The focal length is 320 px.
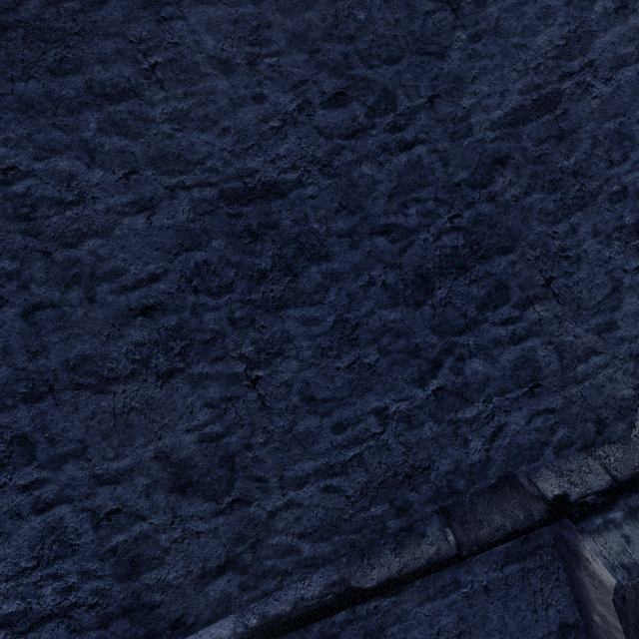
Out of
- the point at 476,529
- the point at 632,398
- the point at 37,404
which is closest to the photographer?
the point at 37,404

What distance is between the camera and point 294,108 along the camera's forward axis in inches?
76.2

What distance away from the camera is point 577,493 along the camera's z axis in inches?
71.3

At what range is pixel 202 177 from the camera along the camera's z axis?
6.04 feet

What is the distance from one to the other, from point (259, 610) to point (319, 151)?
8.54ft

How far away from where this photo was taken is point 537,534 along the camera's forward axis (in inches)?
76.4

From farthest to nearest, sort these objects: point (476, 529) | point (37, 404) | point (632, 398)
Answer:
point (632, 398)
point (476, 529)
point (37, 404)

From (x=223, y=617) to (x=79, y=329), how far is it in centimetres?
172

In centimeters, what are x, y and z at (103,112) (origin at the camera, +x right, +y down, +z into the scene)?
(-122, -117, 180)

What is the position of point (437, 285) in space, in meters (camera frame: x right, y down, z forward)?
(0.73, -0.21, 1.96)

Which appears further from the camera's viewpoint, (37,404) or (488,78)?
(488,78)

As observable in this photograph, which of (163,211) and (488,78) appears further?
(488,78)

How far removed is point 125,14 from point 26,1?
52 centimetres

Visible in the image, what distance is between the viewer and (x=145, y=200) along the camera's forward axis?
179 cm

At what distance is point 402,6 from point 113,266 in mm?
2380

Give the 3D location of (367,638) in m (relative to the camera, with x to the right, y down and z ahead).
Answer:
(0.27, 1.79, 1.79)

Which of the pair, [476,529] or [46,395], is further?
[476,529]

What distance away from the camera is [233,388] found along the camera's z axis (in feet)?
5.83

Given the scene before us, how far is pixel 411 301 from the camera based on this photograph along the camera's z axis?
1.94m

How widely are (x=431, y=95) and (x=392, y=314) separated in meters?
1.40

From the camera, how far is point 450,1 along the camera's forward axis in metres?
2.03

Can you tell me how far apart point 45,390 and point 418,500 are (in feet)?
7.02

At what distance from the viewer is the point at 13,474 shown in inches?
63.9
